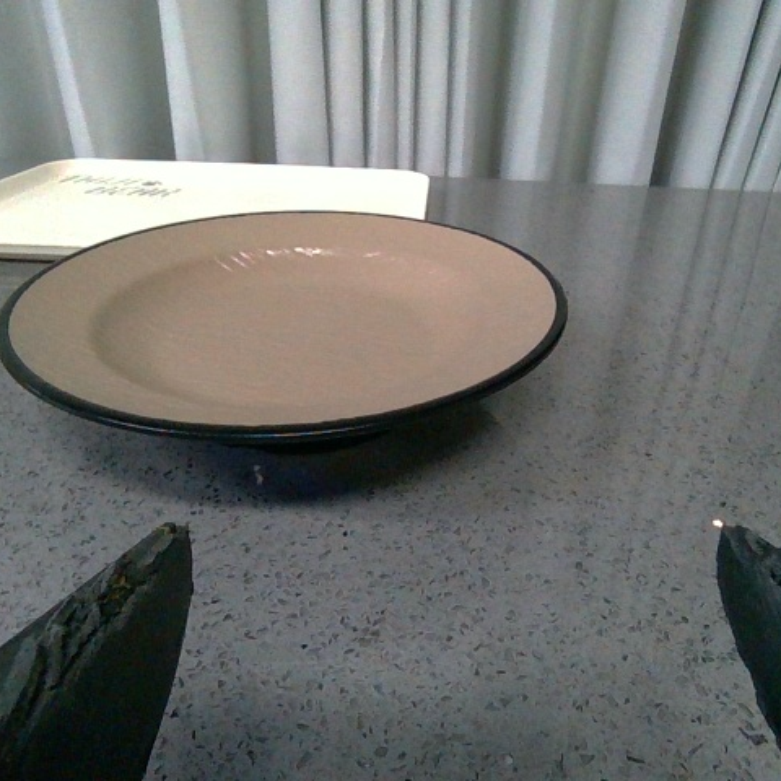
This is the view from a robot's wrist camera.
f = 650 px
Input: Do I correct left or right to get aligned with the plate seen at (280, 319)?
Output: Left
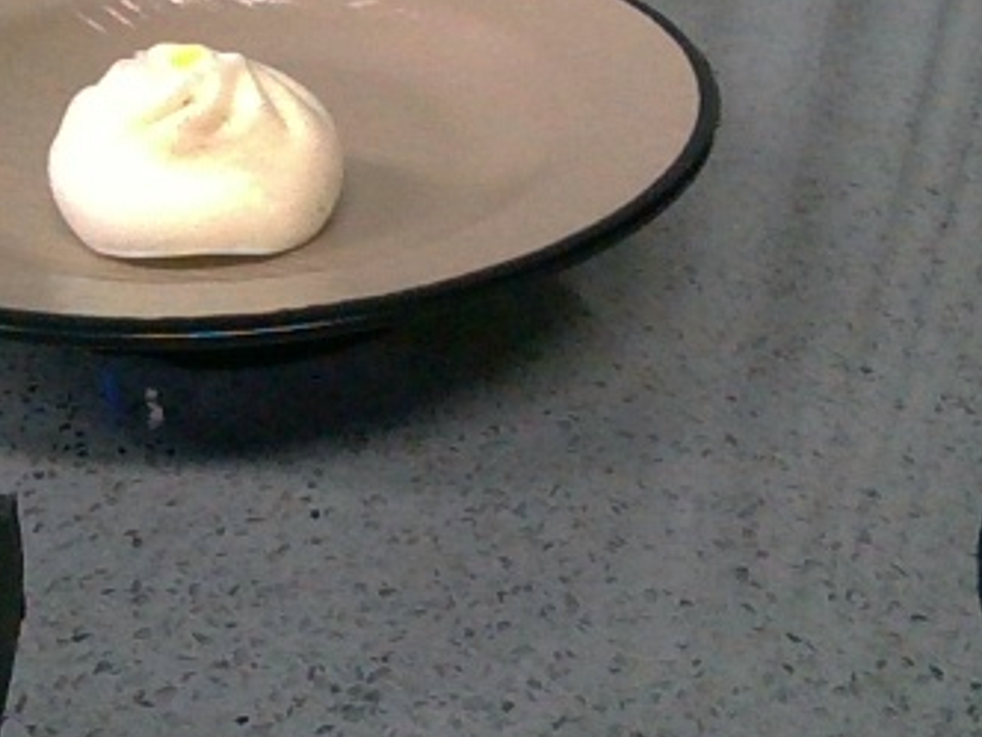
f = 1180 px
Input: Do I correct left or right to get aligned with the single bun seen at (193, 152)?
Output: Left
